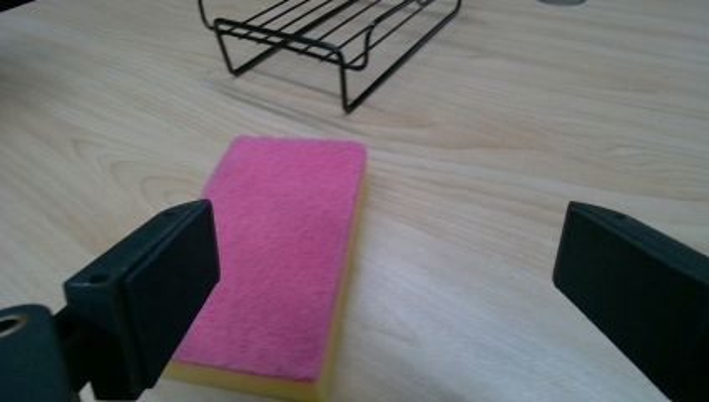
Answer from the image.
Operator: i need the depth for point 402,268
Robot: 0.161 m.
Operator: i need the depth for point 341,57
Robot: 0.211 m.
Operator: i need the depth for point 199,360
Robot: 0.110 m.
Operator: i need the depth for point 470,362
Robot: 0.133 m.
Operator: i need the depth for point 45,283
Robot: 0.166 m.
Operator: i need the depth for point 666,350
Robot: 0.064 m.
